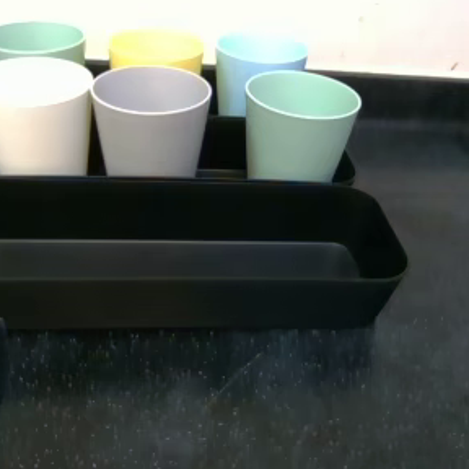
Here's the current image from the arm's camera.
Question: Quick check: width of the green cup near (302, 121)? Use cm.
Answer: I'd put it at 6.6 cm.

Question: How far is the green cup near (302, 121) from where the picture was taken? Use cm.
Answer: That's 32.2 cm.

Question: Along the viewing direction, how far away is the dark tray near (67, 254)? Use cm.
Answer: 32.8 cm, roughly.

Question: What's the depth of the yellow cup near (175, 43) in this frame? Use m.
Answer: Looks like 0.424 m.

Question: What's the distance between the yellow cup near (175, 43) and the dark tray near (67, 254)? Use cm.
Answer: It comes to 19.4 cm.

